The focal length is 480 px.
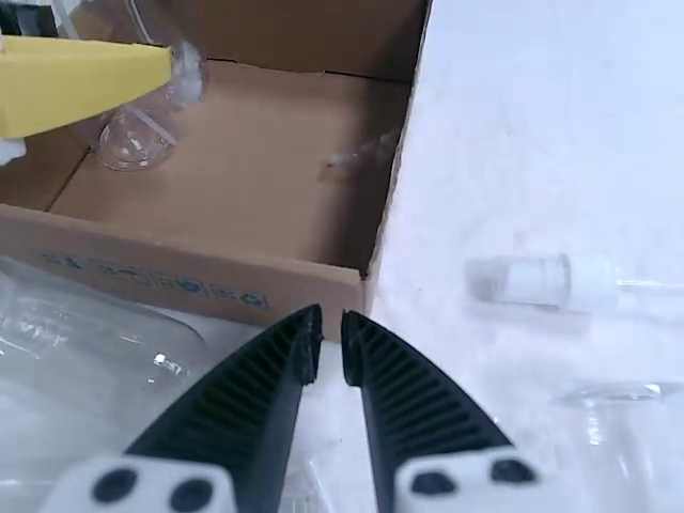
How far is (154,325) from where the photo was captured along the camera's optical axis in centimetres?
17.8

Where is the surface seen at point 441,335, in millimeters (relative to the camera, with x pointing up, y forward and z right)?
(-29, 178, 33)

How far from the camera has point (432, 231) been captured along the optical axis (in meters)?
0.20

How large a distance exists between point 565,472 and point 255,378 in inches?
4.35

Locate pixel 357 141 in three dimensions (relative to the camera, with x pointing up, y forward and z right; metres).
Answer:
(0.054, 0.226, 0.002)

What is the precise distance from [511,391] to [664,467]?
0.169ft

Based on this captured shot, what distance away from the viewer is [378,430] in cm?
9.1

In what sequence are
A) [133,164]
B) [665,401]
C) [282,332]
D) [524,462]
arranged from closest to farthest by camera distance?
[524,462] → [282,332] → [665,401] → [133,164]

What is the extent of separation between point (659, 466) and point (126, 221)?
0.714 ft

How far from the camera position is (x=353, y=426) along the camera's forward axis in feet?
0.53

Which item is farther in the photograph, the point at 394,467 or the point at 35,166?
the point at 35,166

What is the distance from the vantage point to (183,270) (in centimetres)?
14.9

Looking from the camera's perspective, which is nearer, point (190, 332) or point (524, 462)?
point (524, 462)

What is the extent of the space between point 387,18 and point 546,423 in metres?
0.18

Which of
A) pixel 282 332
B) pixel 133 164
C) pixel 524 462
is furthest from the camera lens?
pixel 133 164

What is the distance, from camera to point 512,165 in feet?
0.72

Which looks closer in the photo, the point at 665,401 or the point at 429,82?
the point at 665,401

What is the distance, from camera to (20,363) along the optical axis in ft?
0.57

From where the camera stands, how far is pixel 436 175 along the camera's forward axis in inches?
8.54

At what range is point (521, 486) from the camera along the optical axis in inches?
2.91

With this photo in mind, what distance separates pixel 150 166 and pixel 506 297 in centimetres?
16.5

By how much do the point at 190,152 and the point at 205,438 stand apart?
16.8 cm

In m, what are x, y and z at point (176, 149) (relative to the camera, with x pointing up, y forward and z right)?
(0.050, 0.226, -0.082)
